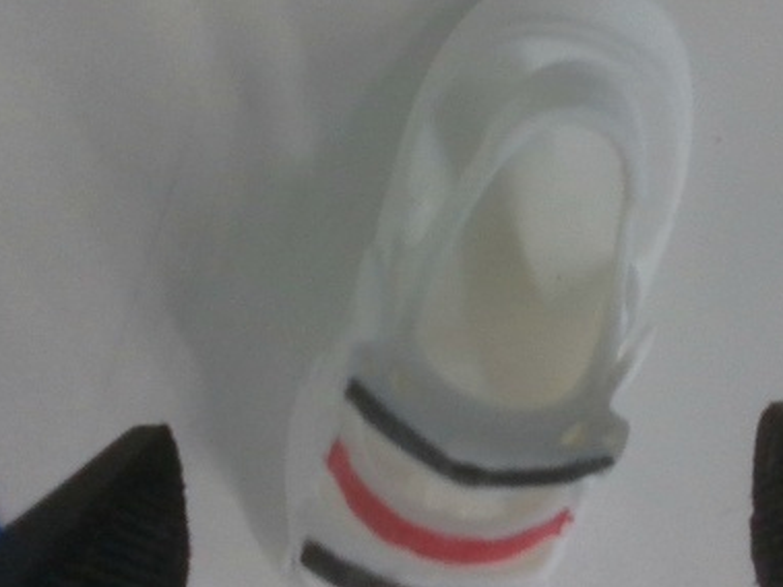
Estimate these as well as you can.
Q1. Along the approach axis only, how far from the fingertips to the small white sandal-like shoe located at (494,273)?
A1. About 0.067m.

